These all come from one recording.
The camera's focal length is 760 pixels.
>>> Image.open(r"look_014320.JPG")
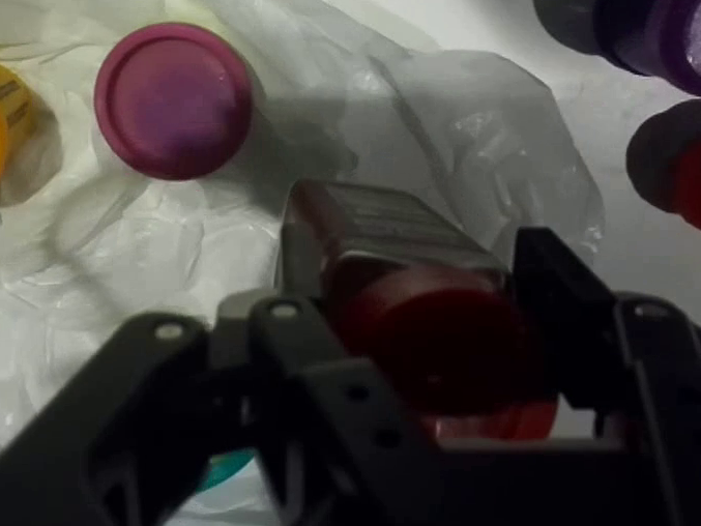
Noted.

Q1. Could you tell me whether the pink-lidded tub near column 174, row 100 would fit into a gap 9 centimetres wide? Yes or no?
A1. Yes.

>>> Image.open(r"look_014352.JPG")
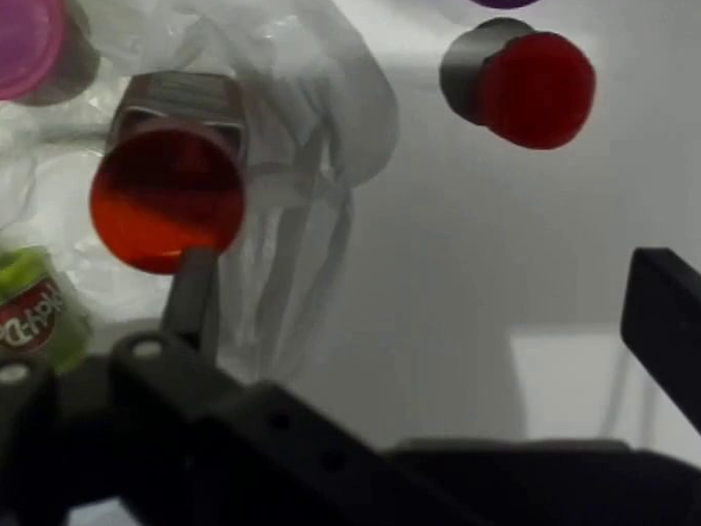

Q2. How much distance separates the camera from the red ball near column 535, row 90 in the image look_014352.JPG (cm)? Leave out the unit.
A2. 28.7

